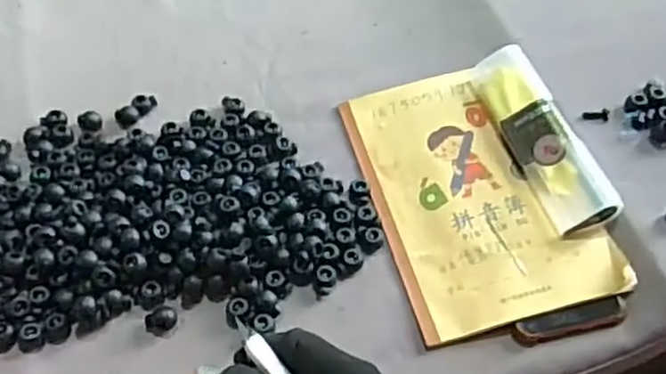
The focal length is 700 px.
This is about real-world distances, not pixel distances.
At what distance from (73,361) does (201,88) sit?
0.236 meters

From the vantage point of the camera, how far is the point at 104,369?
1.401 feet

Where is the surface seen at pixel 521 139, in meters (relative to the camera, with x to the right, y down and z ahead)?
(0.137, -0.035, 0.509)

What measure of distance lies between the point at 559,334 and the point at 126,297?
0.917ft

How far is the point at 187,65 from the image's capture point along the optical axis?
1.912ft

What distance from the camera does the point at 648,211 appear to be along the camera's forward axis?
0.478 metres

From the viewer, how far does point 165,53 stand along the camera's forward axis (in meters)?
0.592

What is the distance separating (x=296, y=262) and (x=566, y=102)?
0.808 feet

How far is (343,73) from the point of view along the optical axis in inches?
22.58

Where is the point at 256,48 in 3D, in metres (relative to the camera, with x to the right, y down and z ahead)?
(-0.065, -0.118, 0.592)

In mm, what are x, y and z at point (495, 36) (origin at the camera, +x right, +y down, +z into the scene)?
(134, -124, 574)

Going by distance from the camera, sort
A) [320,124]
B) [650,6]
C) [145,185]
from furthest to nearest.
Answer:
[650,6] → [320,124] → [145,185]

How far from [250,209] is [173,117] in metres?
0.113

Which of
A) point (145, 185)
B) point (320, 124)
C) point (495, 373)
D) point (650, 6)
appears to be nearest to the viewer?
point (495, 373)

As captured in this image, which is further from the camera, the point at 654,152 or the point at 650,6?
the point at 650,6

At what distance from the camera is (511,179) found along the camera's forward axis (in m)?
0.501

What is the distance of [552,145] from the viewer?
0.490 m

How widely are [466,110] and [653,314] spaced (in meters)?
0.198

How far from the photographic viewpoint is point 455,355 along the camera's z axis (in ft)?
1.437

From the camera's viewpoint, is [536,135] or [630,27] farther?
[630,27]

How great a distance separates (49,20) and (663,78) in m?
0.514

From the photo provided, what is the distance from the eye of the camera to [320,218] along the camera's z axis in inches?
18.90

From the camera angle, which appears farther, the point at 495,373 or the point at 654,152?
the point at 654,152
